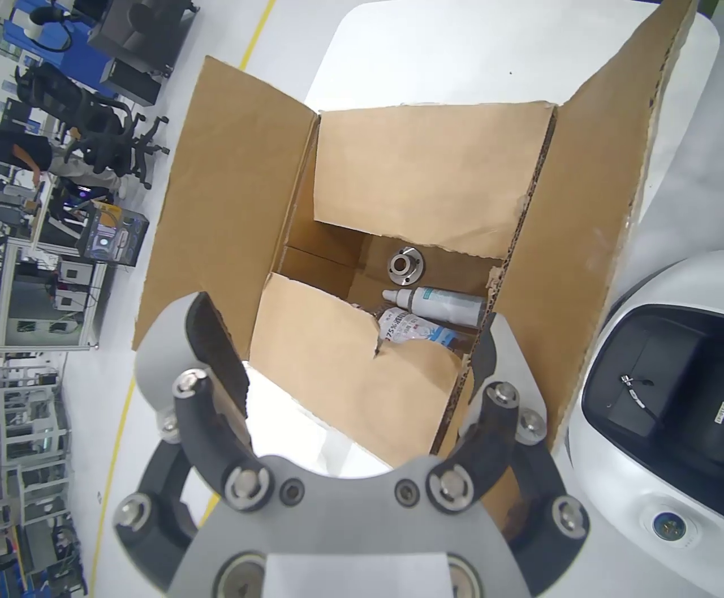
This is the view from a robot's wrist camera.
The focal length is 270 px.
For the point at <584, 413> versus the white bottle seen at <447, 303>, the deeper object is the point at <584, 413>.
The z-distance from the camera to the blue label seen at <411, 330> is 314 millimeters.
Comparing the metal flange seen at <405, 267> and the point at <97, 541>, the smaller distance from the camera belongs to the metal flange seen at <405, 267>.
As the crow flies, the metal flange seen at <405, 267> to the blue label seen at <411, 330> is 102 millimeters.
